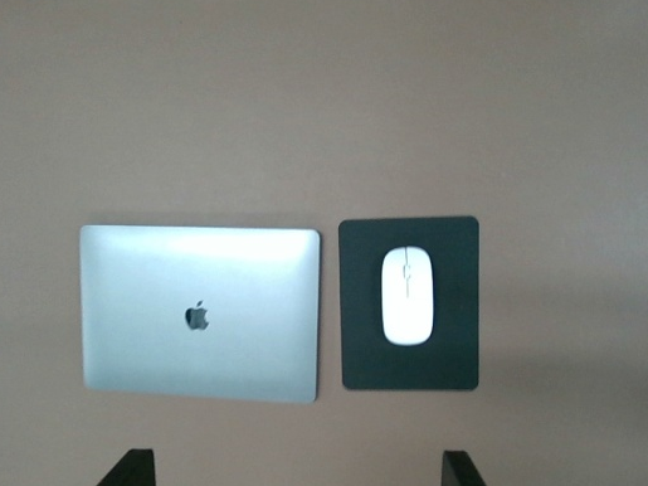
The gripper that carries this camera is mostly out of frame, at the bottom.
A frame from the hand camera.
In the wrist camera image, what side-to-side and up-down translation aligns the tool tip with the white mouse? Roughly is fine. 4 in to the right and 2 in up should do it.
From the tips of the fingers, how far forward along the approach axis is the white mouse? Roughly is fine. Close to 16 in.
